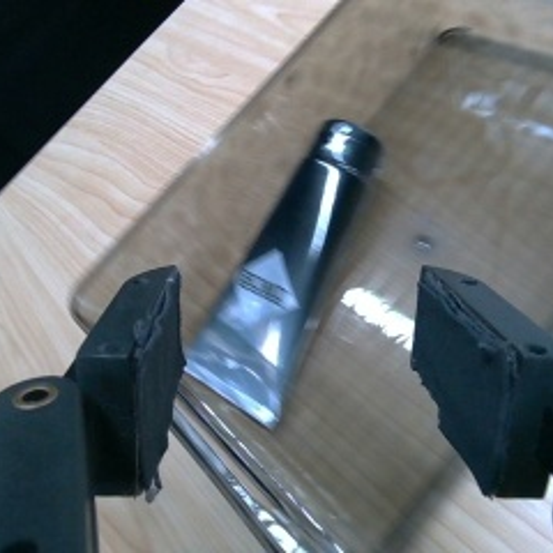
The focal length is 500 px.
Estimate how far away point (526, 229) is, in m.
0.229
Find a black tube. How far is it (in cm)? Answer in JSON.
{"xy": [291, 270], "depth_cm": 23.6}
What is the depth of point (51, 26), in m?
1.090
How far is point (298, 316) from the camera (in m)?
0.232
